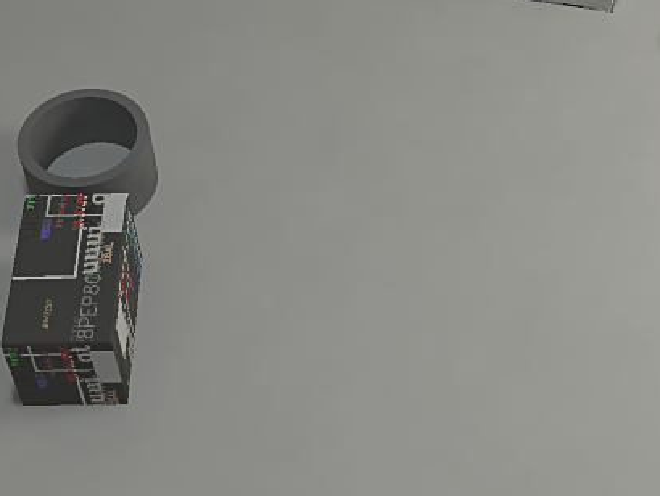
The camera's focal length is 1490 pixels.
I'd like to know the distance between the surface at <297, 42> and the surface at <74, 284>. I need it in cm.
31.7cm.
I'd like to know the distance between the box seen at <73, 300> and the surface at <61, 356>. I need it in cm.
3.5cm.
I'd like to know the distance between the surface at <44, 124> and the surface at <612, 234>. I need it in cm.
40.0cm.
I'd like to know the distance between the surface at <240, 324> and the surface at <498, 16>. I need it in cm.
34.0cm.
Which is nearer to the camera, would you say: the surface at <44, 124> or the box seen at <73, 300>?
The box seen at <73, 300>.
